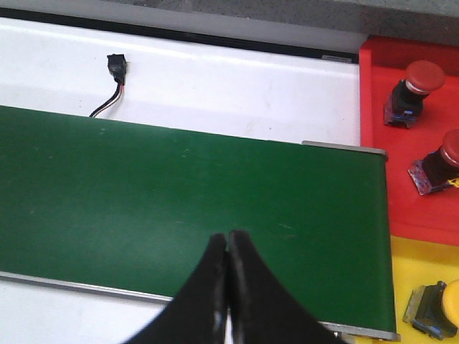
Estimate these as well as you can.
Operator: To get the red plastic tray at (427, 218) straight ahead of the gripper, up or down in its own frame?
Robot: Go down.
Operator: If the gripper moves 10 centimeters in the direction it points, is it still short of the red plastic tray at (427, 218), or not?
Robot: yes
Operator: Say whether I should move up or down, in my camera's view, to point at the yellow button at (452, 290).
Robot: Go down.
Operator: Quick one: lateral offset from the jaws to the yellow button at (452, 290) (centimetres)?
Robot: 16.3 centimeters right.
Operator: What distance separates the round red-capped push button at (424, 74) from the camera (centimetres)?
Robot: It's roughly 35.4 centimeters from the lens.
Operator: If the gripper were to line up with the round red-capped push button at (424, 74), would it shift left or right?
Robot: Pretty sure it's right.
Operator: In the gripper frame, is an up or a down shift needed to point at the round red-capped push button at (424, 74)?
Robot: Go up.
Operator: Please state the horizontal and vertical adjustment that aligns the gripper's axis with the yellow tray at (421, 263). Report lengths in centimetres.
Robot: Move 18.3 centimeters right and 14.0 centimeters down.
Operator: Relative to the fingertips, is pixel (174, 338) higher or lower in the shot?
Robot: In the shot, pixel (174, 338) appears lower than the fingertips.
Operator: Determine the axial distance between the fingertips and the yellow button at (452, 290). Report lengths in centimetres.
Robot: 11.8 centimeters forward.
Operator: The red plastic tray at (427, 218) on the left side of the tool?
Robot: no
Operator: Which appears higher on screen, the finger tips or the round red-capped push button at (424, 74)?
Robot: In the picture, the round red-capped push button at (424, 74) appears higher than the finger tips.
